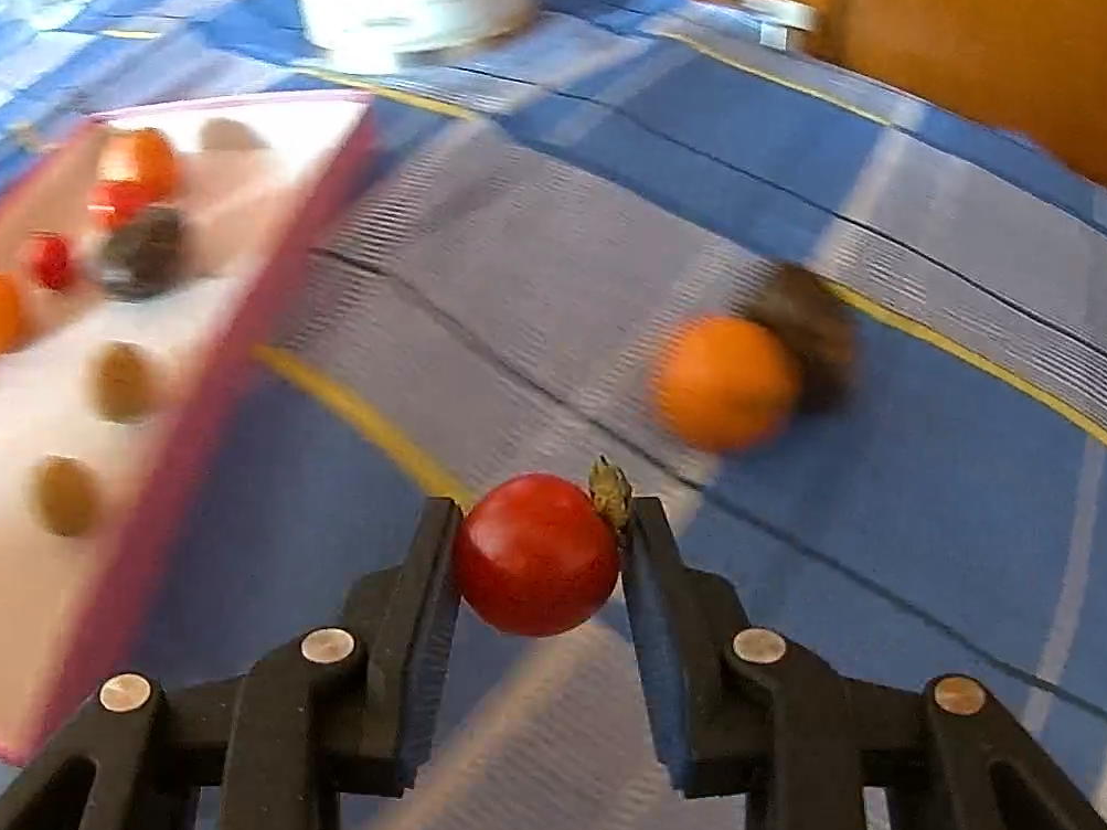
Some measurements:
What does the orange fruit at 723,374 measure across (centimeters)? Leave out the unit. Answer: 4.1
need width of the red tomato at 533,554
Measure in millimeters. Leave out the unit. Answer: 25
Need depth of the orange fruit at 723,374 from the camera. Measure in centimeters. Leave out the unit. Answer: 18.2
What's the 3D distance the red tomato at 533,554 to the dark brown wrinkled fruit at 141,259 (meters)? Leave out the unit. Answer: 0.212
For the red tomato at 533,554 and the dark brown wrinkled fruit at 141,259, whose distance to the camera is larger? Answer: dark brown wrinkled fruit
